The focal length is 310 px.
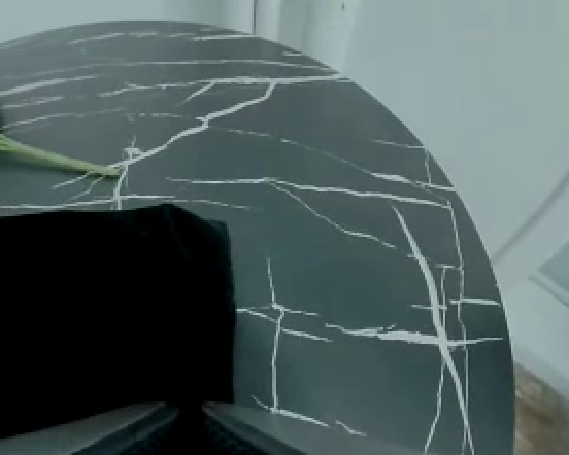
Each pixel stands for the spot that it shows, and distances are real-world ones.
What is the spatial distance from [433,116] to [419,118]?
0.033 metres

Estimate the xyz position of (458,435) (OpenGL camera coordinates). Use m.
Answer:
(0.077, -0.082, -0.113)

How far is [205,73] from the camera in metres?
0.278

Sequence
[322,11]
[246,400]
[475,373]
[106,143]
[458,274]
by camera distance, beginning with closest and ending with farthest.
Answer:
[246,400]
[475,373]
[458,274]
[106,143]
[322,11]

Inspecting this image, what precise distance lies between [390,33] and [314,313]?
57.0 centimetres

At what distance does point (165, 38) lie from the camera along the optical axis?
34.2 centimetres

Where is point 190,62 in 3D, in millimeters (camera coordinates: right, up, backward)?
(-88, 172, -293)

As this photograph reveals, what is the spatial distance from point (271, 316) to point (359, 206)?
8.9 centimetres

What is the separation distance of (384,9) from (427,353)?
55.9cm

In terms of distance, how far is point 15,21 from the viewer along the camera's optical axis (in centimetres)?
38.3

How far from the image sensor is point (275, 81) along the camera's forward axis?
11.11 inches

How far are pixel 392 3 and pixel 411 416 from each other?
59.6 cm

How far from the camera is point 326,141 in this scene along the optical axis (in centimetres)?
22.7

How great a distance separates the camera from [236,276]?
14.0 centimetres

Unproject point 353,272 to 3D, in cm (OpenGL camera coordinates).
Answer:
(3.4, -2.2, -15.5)

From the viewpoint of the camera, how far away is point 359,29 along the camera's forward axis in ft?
1.661

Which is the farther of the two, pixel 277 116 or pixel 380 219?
pixel 277 116

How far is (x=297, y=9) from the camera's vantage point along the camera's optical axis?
0.510 meters

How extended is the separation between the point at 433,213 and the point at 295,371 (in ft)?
0.441

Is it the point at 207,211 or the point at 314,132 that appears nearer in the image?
the point at 207,211

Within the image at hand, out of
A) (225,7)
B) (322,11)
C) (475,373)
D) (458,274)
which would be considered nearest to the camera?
(475,373)

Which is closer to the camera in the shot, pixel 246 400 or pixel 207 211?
pixel 246 400

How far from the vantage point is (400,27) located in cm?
51.7
